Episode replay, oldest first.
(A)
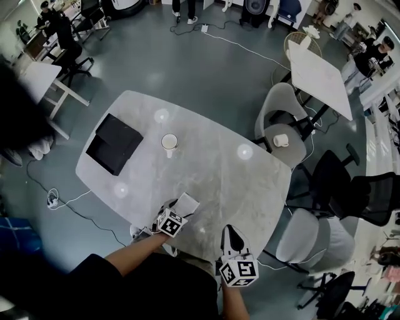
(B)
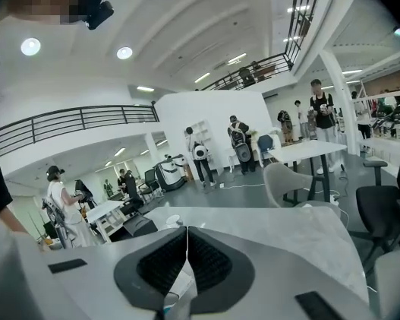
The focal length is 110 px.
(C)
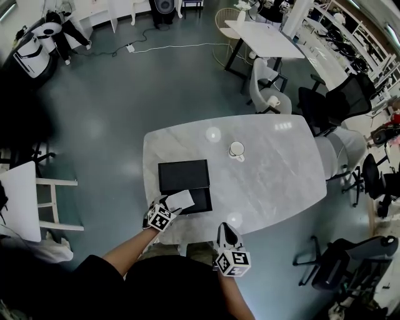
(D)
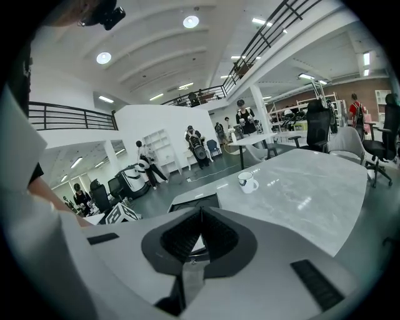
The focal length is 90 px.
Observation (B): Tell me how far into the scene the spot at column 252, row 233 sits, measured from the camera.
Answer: 0.38 metres
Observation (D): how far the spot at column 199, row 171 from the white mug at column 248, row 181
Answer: 2.83 metres
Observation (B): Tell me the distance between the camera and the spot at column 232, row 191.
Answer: 2.43 metres
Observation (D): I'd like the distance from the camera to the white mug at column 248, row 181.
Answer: 0.43 metres
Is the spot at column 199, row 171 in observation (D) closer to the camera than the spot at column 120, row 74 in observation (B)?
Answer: Yes
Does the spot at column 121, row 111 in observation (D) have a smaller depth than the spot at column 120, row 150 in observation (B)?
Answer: Yes
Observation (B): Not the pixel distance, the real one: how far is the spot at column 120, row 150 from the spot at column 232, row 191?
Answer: 5.07 metres
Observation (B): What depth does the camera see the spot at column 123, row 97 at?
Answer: 3.83 metres
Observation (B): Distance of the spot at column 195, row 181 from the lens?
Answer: 4.08 metres
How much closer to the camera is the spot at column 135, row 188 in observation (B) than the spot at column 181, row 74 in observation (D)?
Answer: 3.04 metres
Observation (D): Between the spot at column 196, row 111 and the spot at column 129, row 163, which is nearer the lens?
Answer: The spot at column 196, row 111
